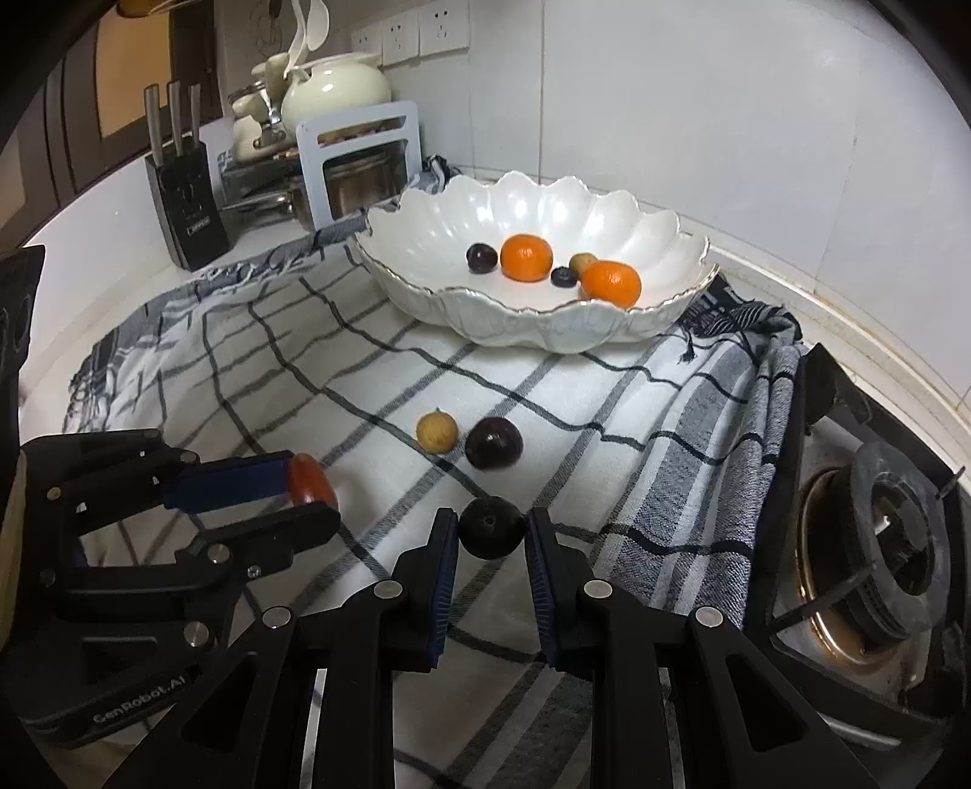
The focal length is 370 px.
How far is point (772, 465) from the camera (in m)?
0.141
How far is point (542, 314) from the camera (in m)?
0.180
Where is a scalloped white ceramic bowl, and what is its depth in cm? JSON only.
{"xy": [607, 212], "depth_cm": 33.4}
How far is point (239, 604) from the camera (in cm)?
13.7
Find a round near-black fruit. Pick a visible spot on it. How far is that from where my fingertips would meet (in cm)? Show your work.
Where the fingertips would meet: pixel (494, 520), depth ≈ 12.9 cm
Round near-black fruit: pixel (491, 527), depth ≈ 11.8 cm
Forward = object depth - fingertip depth = 11.8 - 12.9 = -1.1 cm
Right of the fingertips ≈ -0.1 cm
Down from the fingertips ≈ -0.1 cm
Distance = √(forward² + right² + down²) = √((-1.1)² + (-0.1)² + (-0.1)²) = 1.1 cm
